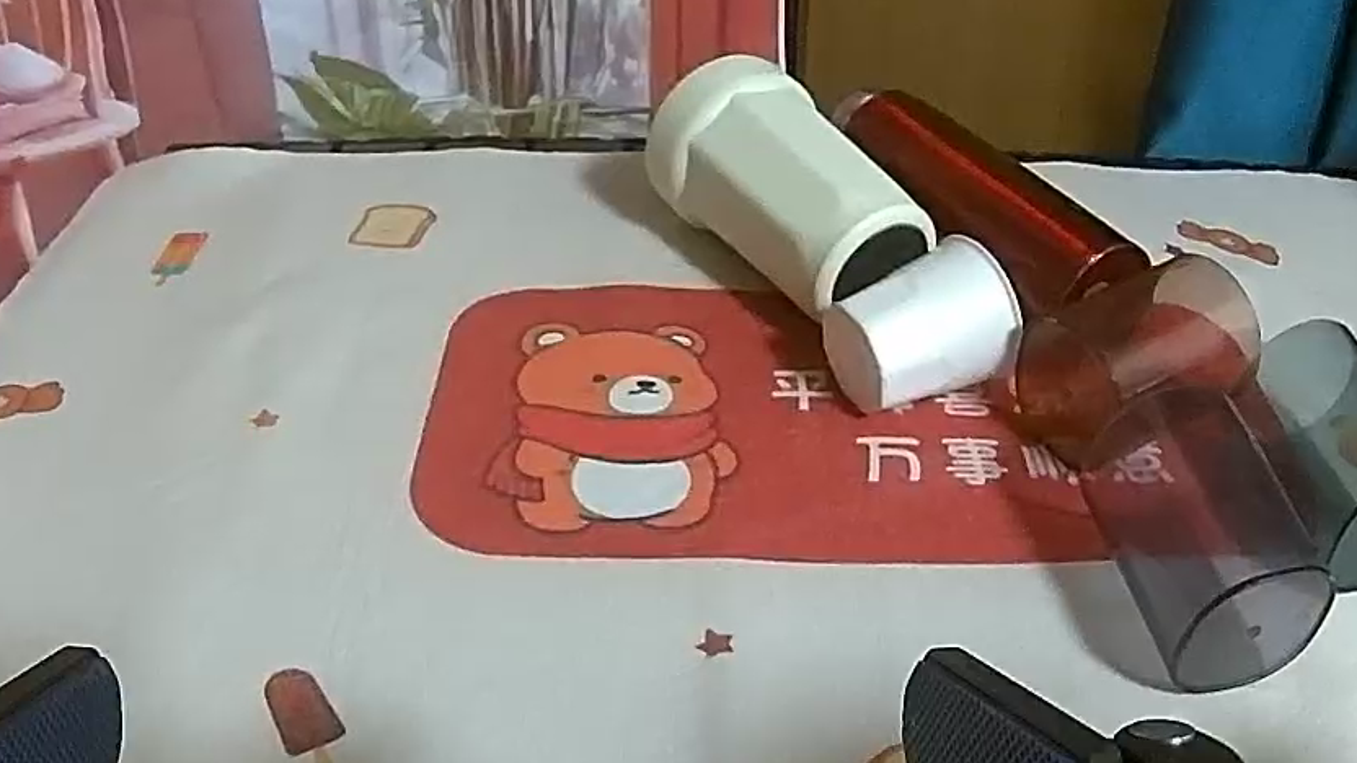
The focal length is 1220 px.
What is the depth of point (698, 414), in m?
0.504
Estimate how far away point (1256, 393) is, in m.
0.422
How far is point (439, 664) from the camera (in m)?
0.405
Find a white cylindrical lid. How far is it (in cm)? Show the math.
Location: (930, 330)
Edges: (889, 276), (956, 388)
Size in the image = √((956 − 889)² + (388 − 276)²) = 131 px
Real size ≈ 5.4 cm
Depth = focal length × real size ÷ size in the image = 1220 × 5.4 ÷ 131 = 50.3 cm
